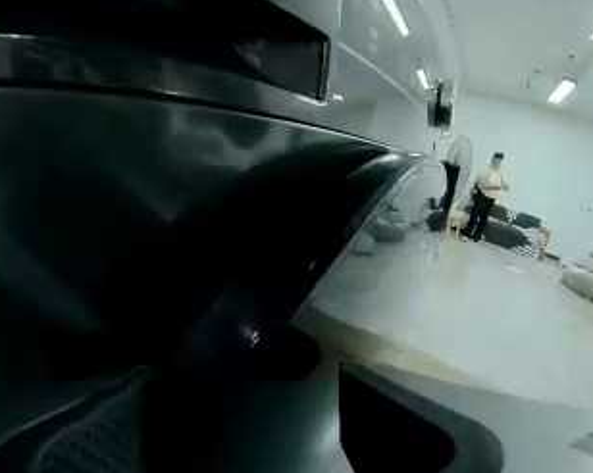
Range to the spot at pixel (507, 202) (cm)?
429.1
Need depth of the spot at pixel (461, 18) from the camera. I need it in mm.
2764
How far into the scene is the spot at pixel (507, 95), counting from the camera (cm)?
436.0
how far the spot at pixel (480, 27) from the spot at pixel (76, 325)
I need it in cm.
440.1
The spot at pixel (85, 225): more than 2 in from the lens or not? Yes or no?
yes
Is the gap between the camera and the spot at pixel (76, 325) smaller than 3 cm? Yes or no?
no
